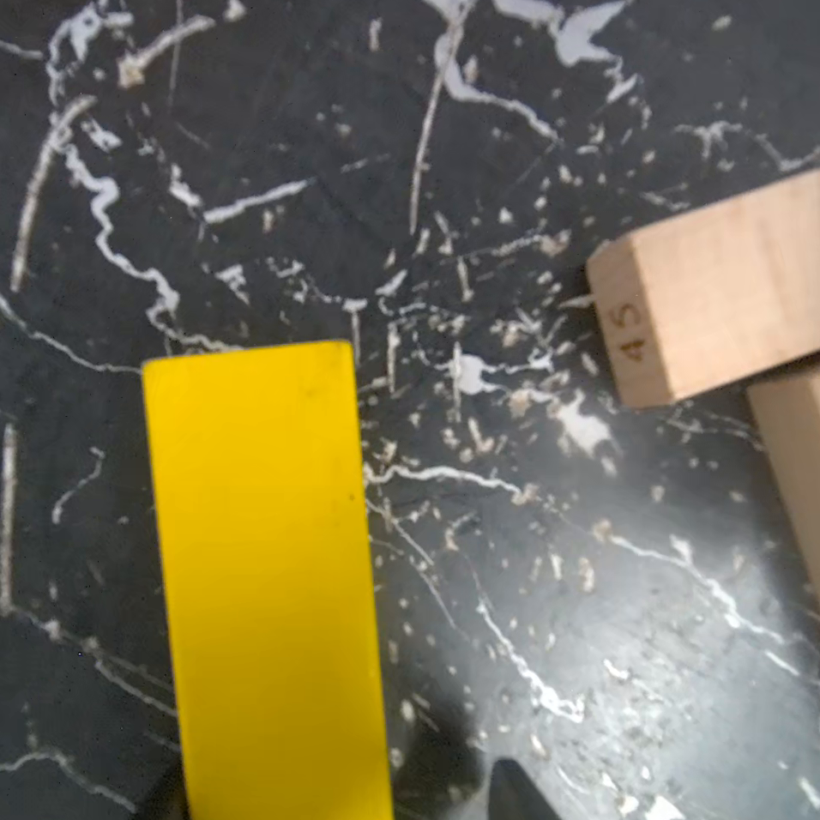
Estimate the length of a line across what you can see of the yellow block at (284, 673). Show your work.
Real size ≈ 2.7 cm
Edge pixels: (174, 684), (380, 664)
Size in the image = √((380 - 174)² + (684 - 664)²) = 207 px
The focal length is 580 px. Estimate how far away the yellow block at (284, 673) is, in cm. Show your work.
Distance = focal length · real size / size in the image = 580 · 2.7 / 207 = 7.6 cm
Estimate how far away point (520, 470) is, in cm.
9.9
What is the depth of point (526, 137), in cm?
9.6
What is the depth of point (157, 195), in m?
0.09
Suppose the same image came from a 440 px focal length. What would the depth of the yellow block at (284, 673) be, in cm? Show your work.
Distance = focal length · real size / size in the image = 440 · 2.7 / 207 = 5.7 cm
